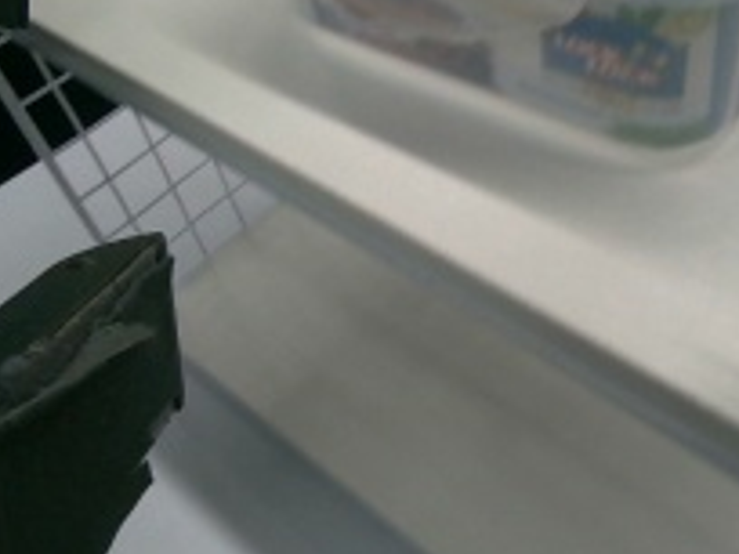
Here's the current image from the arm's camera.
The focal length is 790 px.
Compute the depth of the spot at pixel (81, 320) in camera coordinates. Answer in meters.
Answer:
0.077
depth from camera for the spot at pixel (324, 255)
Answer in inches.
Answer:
16.0
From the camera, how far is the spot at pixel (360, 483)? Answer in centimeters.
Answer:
32.5
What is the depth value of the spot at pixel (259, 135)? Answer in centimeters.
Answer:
16.8
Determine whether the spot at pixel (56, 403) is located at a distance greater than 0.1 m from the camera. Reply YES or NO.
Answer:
NO.
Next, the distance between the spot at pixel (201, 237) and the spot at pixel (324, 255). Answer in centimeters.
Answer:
7.7
